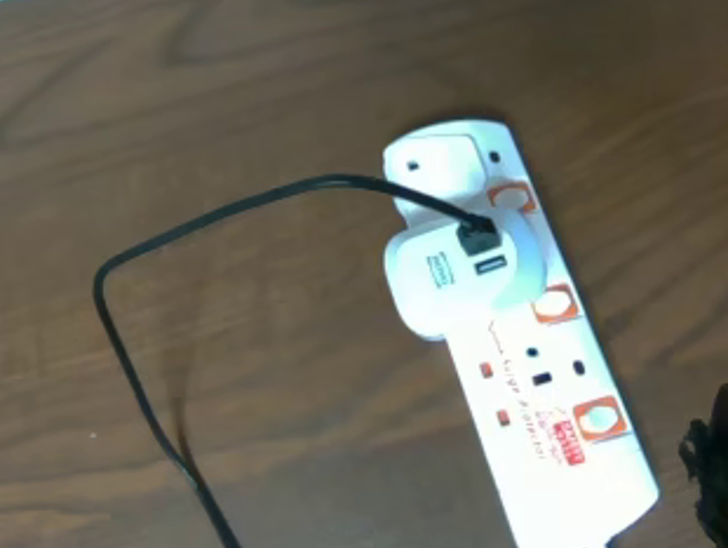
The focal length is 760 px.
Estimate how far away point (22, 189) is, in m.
0.48
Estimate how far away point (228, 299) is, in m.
0.42
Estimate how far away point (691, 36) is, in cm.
40.0
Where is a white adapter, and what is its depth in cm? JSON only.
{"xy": [489, 297], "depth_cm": 32.9}
